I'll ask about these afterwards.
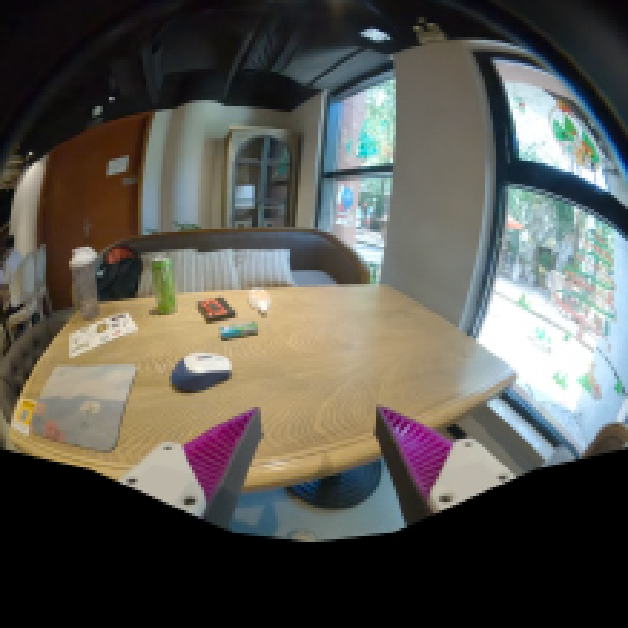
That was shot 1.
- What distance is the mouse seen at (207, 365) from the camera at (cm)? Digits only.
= 38.5
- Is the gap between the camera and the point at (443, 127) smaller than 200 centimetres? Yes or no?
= yes
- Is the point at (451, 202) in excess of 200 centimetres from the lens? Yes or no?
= no
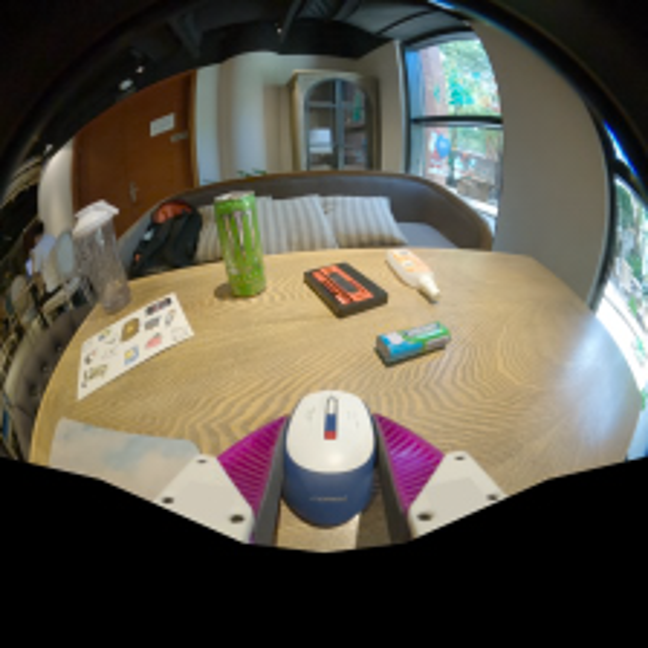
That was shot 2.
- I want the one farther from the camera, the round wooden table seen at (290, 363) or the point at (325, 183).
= point at (325, 183)
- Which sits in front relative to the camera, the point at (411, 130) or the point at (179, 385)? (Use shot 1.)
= point at (179, 385)
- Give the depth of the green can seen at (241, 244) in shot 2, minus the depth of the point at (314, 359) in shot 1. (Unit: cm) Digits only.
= -16.3
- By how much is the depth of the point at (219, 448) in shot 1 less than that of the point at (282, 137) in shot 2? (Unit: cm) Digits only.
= 199.1
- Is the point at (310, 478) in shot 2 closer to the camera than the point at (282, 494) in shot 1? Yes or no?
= yes
